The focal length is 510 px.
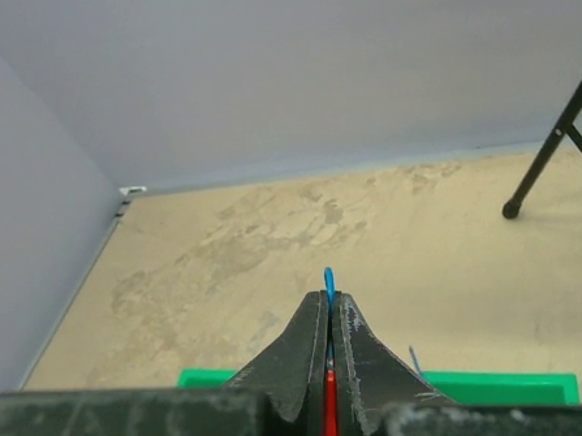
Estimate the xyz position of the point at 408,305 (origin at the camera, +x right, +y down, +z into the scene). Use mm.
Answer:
(129, 96, 552)

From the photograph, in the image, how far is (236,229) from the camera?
75.5cm

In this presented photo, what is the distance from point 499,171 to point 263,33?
13.57 inches

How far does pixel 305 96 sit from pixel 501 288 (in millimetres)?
370

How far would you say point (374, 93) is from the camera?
0.680 metres

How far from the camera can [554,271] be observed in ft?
1.659

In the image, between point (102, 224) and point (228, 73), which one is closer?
point (228, 73)

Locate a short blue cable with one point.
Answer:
(328, 277)

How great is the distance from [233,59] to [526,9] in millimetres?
368

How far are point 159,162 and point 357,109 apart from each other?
37.1 cm

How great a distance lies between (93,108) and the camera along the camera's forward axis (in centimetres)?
84.5

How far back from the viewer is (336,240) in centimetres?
66.2

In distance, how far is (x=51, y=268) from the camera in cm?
84.6

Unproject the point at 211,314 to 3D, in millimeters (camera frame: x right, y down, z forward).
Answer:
(-101, 124, 663)

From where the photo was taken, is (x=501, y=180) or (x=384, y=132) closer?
(x=501, y=180)

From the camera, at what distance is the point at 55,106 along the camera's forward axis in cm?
86.3

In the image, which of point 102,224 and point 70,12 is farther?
point 102,224

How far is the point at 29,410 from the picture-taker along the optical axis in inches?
1.34
